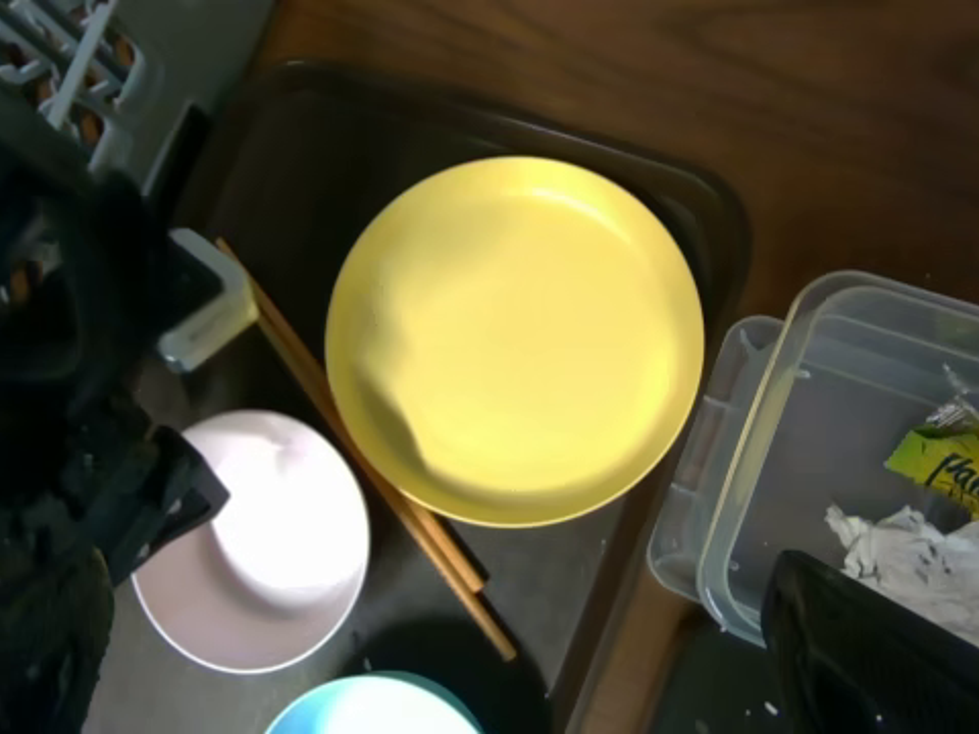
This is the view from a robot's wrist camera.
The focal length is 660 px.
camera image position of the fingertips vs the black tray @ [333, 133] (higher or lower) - Lower.
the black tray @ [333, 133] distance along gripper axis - 33 cm.
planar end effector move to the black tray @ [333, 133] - Left by 6 cm, up by 3 cm.
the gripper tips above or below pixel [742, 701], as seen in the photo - Above.
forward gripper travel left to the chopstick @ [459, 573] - 19 cm.
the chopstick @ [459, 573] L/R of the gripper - Right.
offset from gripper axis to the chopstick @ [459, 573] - Right by 1 cm, down by 16 cm.
